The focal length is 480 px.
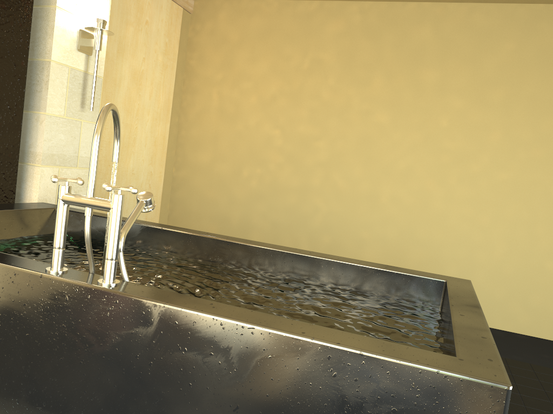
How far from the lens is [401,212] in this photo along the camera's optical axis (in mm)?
4194

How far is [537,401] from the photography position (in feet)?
8.66

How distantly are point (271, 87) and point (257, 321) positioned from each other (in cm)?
373

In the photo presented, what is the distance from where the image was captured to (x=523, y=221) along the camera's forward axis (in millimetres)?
3894

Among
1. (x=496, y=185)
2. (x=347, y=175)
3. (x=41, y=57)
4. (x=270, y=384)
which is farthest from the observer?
(x=347, y=175)

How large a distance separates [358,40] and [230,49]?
1.24 meters

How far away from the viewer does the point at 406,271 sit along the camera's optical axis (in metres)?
1.89

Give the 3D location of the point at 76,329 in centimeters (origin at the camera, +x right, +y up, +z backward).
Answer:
(-49, -32, -118)

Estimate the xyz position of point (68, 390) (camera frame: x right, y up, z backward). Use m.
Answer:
(-0.52, -0.47, -1.19)

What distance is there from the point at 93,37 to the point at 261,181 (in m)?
2.04

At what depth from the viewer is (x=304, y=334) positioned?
101cm

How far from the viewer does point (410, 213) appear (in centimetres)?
417

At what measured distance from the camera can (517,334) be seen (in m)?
3.90

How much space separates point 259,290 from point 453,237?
2.79m

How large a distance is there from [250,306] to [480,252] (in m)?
3.05

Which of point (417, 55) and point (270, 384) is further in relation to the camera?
point (417, 55)

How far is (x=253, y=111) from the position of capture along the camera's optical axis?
4607 millimetres

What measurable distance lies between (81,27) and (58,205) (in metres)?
2.16

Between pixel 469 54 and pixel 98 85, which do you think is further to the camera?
pixel 469 54

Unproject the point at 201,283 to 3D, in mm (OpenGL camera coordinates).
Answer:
(-273, -308, -1748)

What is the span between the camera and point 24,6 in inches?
102

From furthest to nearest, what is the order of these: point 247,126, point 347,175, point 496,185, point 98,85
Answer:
point 247,126 → point 347,175 → point 496,185 → point 98,85

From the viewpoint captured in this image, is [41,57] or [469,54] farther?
[469,54]
